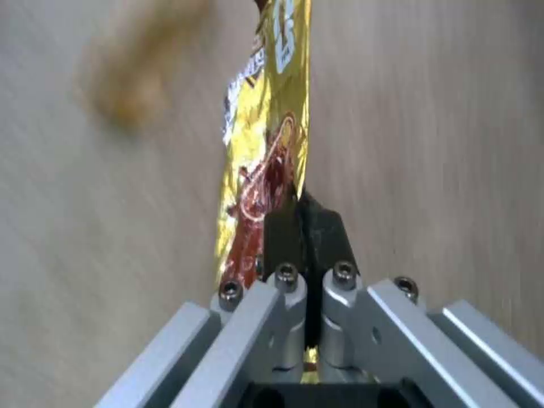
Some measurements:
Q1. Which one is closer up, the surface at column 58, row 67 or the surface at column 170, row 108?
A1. surface at column 170, row 108

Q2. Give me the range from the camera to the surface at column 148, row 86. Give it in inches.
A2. 12.7

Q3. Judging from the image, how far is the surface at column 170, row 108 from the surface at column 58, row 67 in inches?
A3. 7.2

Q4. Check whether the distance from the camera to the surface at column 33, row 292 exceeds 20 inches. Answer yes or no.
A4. no

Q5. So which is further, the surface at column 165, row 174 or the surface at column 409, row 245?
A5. surface at column 165, row 174

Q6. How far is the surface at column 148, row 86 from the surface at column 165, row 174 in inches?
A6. 3.8

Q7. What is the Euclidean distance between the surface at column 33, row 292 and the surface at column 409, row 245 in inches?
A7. 13.6

